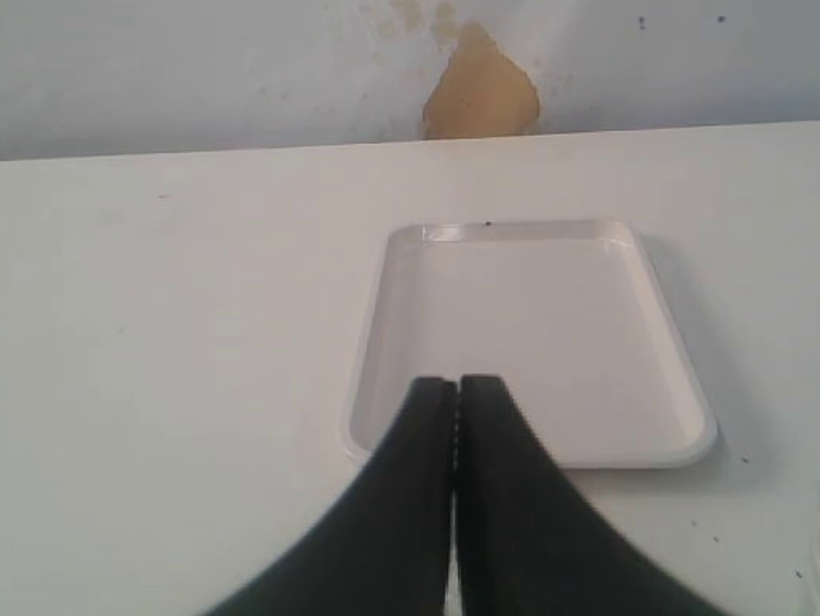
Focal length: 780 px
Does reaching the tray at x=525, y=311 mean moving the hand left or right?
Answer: Right
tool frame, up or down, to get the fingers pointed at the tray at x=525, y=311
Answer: Down
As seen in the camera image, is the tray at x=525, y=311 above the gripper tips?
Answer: Yes
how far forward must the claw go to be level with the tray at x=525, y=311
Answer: 32.1 cm
